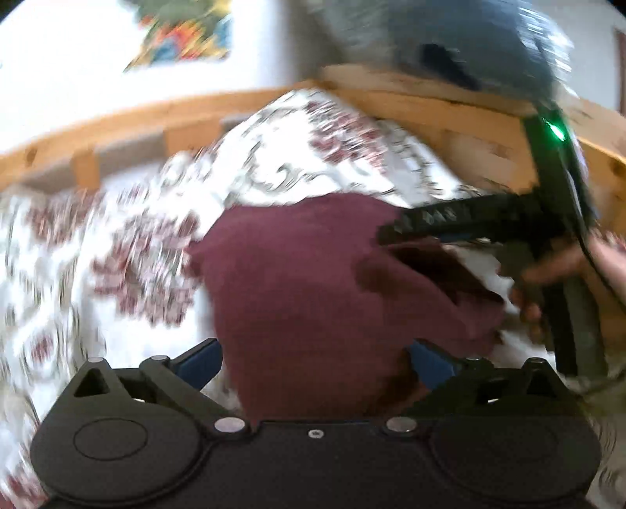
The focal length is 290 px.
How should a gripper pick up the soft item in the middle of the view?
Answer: Pinch a fold and lift gently
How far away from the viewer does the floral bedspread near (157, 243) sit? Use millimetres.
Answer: 306 mm
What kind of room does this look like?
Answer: A bedroom
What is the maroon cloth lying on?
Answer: The floral bedding
